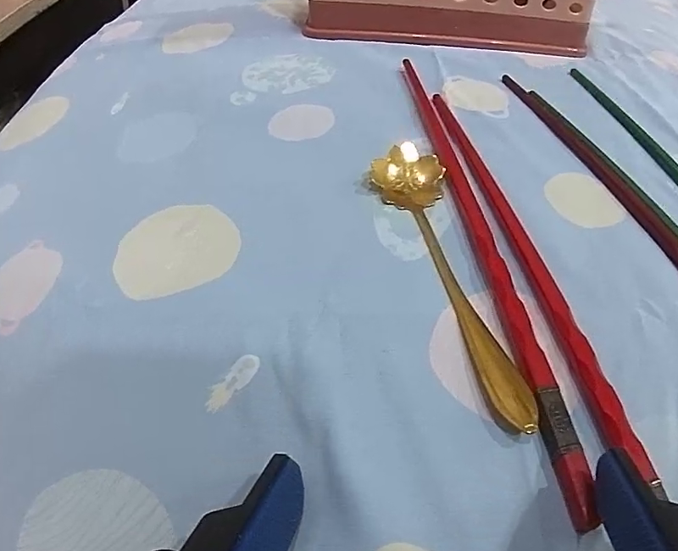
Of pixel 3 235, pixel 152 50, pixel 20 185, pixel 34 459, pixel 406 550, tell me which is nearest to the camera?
pixel 406 550

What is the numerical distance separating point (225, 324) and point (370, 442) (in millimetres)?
58

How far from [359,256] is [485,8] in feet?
0.670

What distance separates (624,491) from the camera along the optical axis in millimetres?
87

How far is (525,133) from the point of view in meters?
0.221

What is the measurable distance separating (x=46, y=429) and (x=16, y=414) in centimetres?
1.5

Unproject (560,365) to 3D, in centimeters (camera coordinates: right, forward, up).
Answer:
(6.3, 13.7, -2.5)

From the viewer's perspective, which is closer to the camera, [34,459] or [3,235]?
[34,459]

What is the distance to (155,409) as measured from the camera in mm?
136

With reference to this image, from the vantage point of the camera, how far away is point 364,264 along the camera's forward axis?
0.169 m

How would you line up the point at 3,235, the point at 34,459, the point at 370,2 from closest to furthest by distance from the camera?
the point at 34,459, the point at 3,235, the point at 370,2

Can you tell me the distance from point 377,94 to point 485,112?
0.175 feet

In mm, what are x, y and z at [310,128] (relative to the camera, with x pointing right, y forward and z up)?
(-14, 227, 65)

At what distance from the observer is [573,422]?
12.2 centimetres

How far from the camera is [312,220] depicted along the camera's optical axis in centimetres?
18.5

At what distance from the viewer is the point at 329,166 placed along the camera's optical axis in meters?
0.206

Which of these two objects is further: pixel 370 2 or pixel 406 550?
pixel 370 2

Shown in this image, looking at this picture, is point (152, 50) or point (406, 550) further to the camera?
point (152, 50)

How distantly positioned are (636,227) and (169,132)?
20.9 cm

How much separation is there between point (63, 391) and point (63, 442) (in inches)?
0.68

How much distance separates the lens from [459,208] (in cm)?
18.6

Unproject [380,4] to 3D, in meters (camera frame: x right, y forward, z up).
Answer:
(0.018, 0.286, 0.164)

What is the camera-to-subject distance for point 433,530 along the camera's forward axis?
10.9 cm
